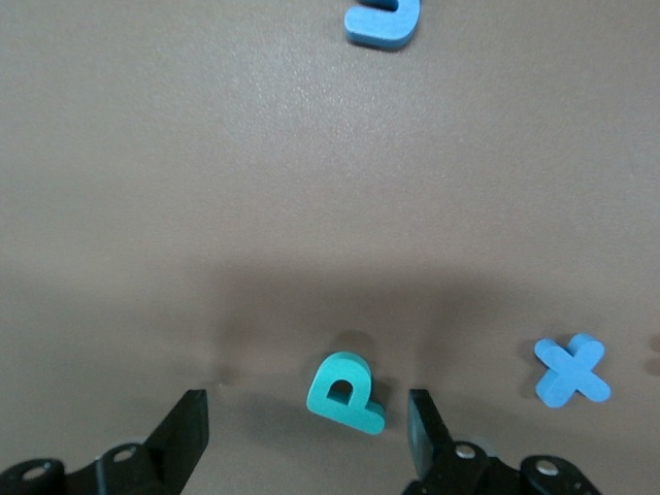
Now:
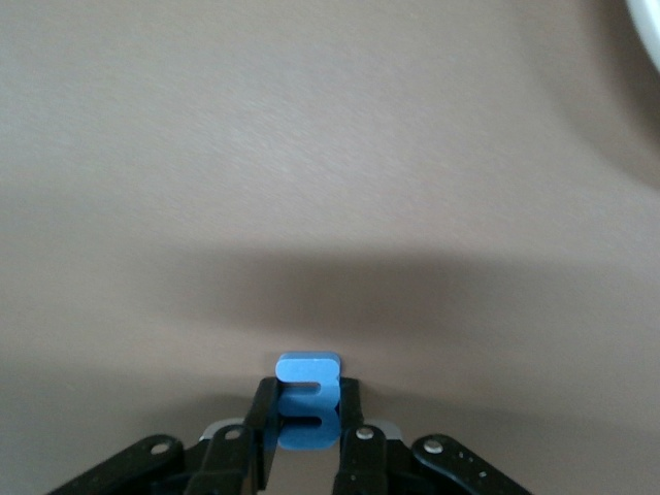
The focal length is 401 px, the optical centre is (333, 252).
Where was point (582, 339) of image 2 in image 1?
out of view
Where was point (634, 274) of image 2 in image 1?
out of view
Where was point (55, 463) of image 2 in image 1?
[69, 43]
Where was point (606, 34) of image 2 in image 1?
out of view
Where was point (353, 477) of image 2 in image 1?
on the gripper
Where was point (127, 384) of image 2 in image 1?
out of view
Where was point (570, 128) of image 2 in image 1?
out of view
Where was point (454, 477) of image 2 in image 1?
on the gripper
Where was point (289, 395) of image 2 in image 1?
moved
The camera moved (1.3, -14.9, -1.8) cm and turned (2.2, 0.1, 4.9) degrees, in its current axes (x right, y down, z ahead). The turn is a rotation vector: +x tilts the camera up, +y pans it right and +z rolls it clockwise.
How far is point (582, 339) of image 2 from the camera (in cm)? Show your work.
Match in image 1: out of view, so can't triangulate
Estimated depth ≈ 15.2 cm
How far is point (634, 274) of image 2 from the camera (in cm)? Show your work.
Match in image 1: out of view, so can't triangulate
Estimated depth ≈ 14.9 cm
